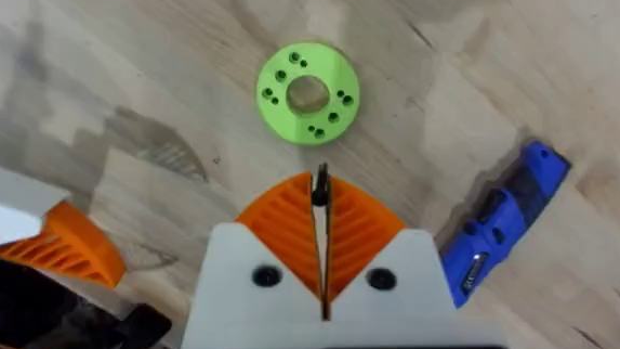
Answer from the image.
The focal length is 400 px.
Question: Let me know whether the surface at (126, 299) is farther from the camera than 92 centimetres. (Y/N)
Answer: N

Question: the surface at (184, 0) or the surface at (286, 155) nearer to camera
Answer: The surface at (184, 0)

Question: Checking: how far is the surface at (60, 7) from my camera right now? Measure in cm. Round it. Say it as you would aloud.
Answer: Thirty-three centimetres

